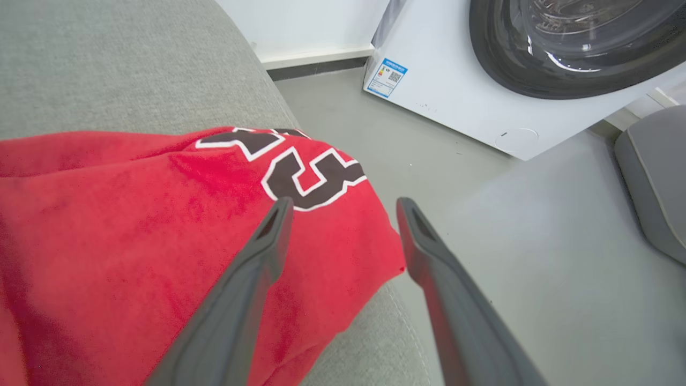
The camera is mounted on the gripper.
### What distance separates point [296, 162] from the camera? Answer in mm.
156 millimetres

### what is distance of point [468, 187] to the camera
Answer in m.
0.724 metres

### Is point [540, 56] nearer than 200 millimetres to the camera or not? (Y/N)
N

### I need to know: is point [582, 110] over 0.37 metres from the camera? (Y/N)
Y

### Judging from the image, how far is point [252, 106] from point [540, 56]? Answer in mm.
573 millimetres

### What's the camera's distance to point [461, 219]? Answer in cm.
66.2 centimetres

